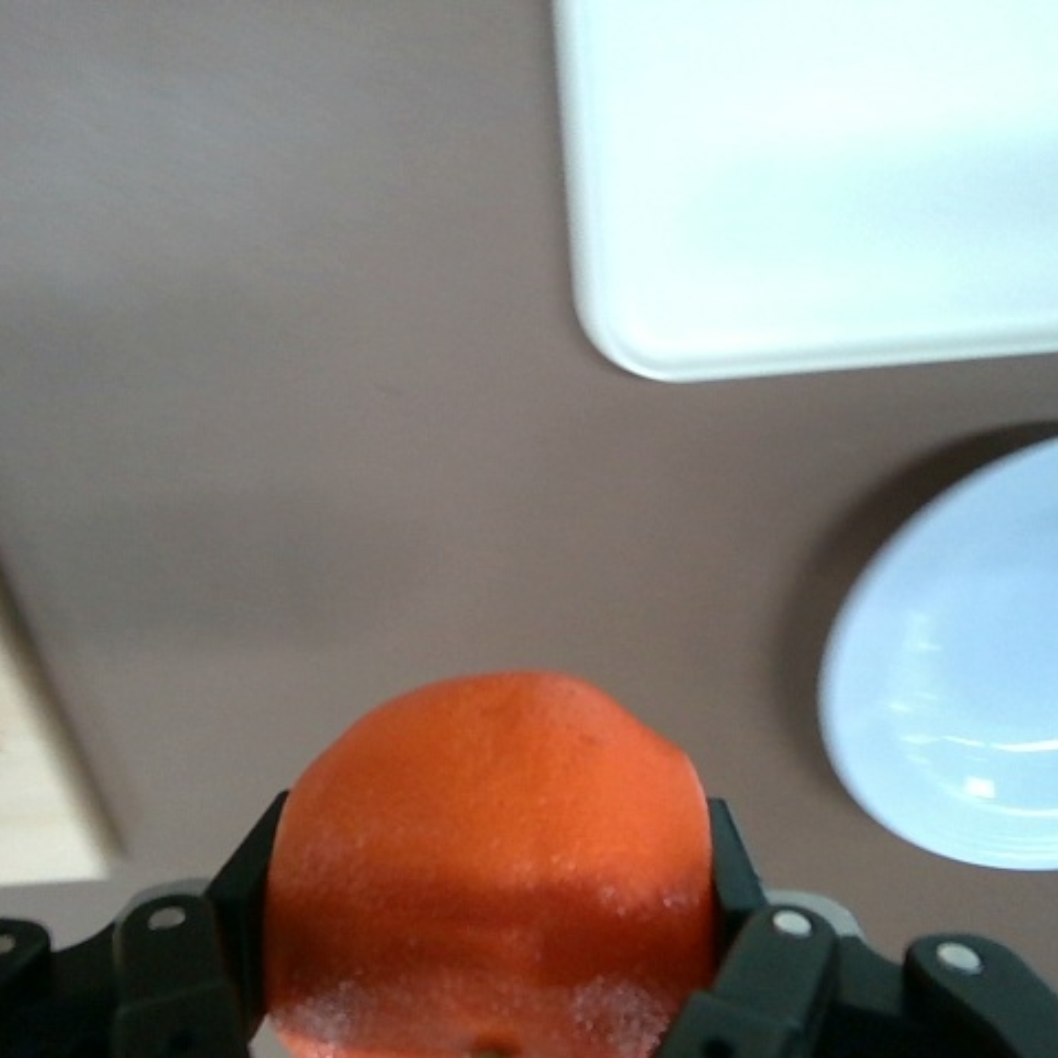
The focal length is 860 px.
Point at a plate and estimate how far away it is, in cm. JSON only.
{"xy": [1037, 684], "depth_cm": 38.8}
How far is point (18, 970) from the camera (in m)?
0.100
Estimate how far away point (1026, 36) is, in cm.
29.2
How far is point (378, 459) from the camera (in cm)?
36.5
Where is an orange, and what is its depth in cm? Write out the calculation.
Position in the image: (492, 854)
Edges: (272, 865), (710, 865)
Span in pixels = 710 − 272 = 438 px
Physical span ≈ 6.5 cm
Depth = focal length × physical span ÷ span in pixels = 860 × 6.5 ÷ 438 = 12.8 cm
